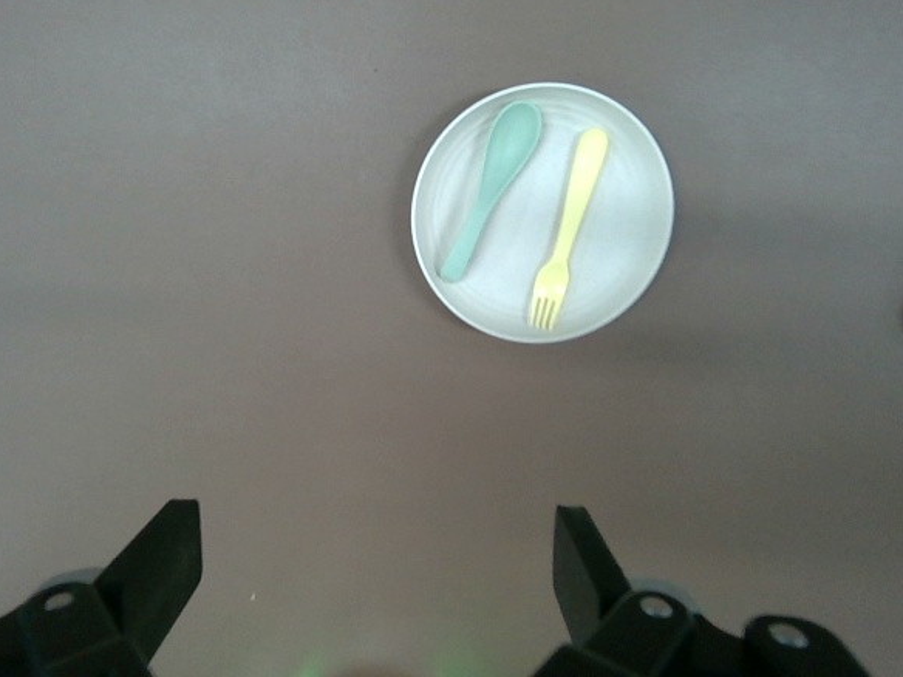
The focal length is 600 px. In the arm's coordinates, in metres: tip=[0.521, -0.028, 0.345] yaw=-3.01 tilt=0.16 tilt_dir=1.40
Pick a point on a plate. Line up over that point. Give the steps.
Plate: pixel (622, 240)
Going straight down, the gripper lands at: (423, 287)
Error right in the picture ≈ 0.161 m
Error up in the picture ≈ 0.038 m
Picture right, in the arm's axes = (cos(yaw), sin(yaw)) = (cos(-3.01), sin(-3.01)) = (-0.991, -0.131)
Picture up, in the arm's axes = (-sin(yaw), cos(yaw)) = (0.131, -0.991)
Move = error right × picture right + error up × picture up = 0.161 × (-0.991, -0.131) + 0.038 × (0.131, -0.991) = (-0.155, -0.059) m
New position = tip + move = (0.521, -0.028) + (-0.155, -0.059) = (0.366, -0.087) m
Length of the move = √((-0.155)² + (-0.059)²) = 0.166 m
Lined up before the move (within 0.02 m)? 0.166 ≥ 0.02, so no
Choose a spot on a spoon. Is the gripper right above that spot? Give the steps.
Spoon: pixel (515, 132)
Going straight down, the gripper lands at: (423, 287)
Error right in the picture ≈ 0.073 m
Error up in the picture ≈ 0.123 m
Picture right, in the arm's axes = (cos(yaw), sin(yaw)) = (cos(-3.01), sin(-3.01)) = (-0.991, -0.131)
Picture up, in the arm's axes = (-sin(yaw), cos(yaw)) = (0.131, -0.991)
Move = error right × picture right + error up × picture up = 0.073 × (-0.991, -0.131) + 0.123 × (0.131, -0.991) = (-0.056, -0.131) m
New position = tip + move = (0.521, -0.028) + (-0.056, -0.131) = (0.465, -0.159) m
Length of the move = √((-0.056)² + (-0.131)²) = 0.142 m
Lined up (within 0.02 m)? 0.142 ≥ 0.02, so no
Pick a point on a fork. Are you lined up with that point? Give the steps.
Fork: pixel (591, 147)
Going straight down, the gripper lands at: (423, 287)
Error right in the picture ≈ 0.132 m
Error up in the picture ≈ 0.111 m
Picture right, in the arm's axes = (cos(yaw), sin(yaw)) = (cos(-3.01), sin(-3.01)) = (-0.991, -0.131)
Picture up, in the arm's axes = (-sin(yaw), cos(yaw)) = (0.131, -0.991)
Move = error right × picture right + error up × picture up = 0.132 × (-0.991, -0.131) + 0.111 × (0.131, -0.991) = (-0.116, -0.127) m
New position = tip + move = (0.521, -0.028) + (-0.116, -0.127) = (0.405, -0.155) m
Length of the move = √((-0.116)² + (-0.127)²) = 0.172 m
Lined up (within 0.02 m)? 0.172 ≥ 0.02, so no
